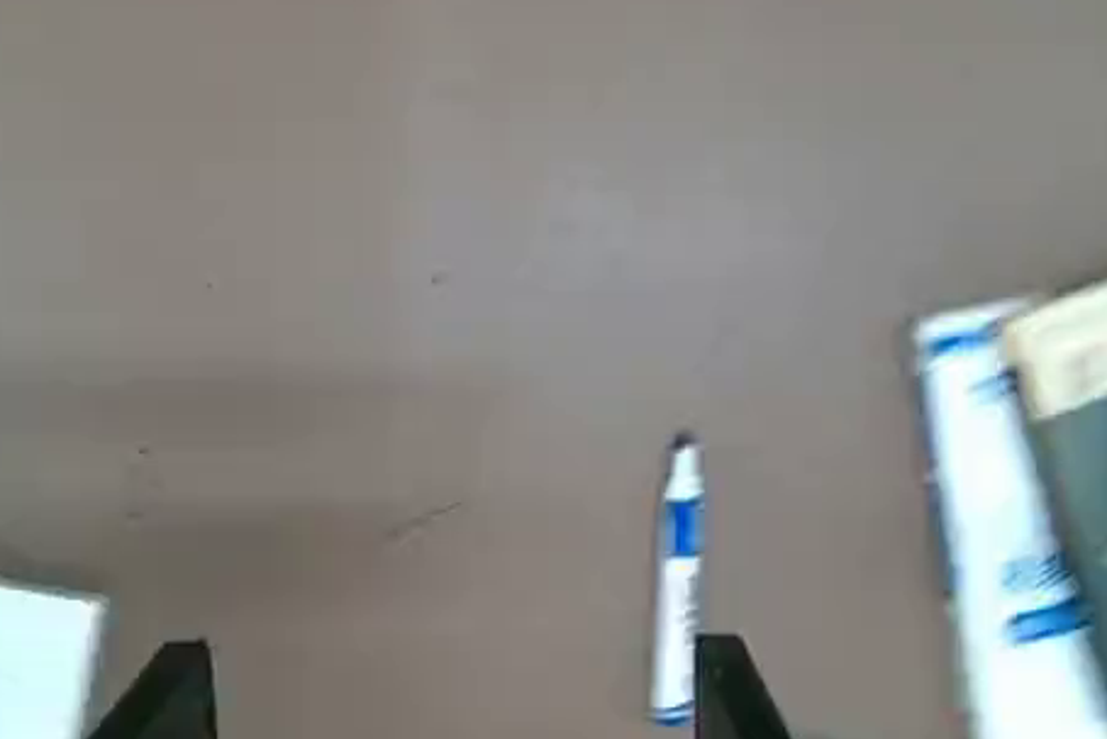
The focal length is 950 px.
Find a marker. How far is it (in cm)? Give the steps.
Position in the image: (686, 486)
Opposite edges: (670, 723), (685, 436)
Size in pixels = √((685 − 670)² + (723 − 436)²) = 287 px
Physical size ≈ 13.6 cm
Depth = focal length × physical size / size in pixels = 950 × 13.6 / 287 = 45.0 cm
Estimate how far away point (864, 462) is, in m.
0.460
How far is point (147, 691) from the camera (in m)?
0.122
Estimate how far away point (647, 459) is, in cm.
45.1
